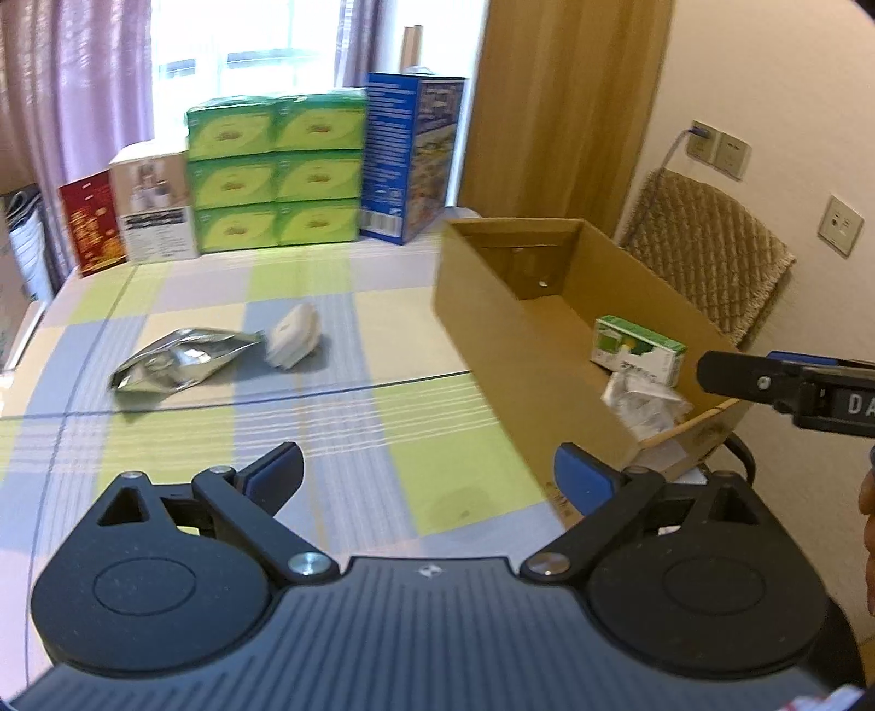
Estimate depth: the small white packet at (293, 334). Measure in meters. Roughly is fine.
~0.39 meters
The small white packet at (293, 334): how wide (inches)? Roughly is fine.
~3 inches
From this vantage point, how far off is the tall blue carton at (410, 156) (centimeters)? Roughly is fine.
~57 centimeters
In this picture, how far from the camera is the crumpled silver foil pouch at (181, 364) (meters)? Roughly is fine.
~0.37 meters
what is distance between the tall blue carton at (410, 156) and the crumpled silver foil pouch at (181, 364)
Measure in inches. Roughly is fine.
~17 inches
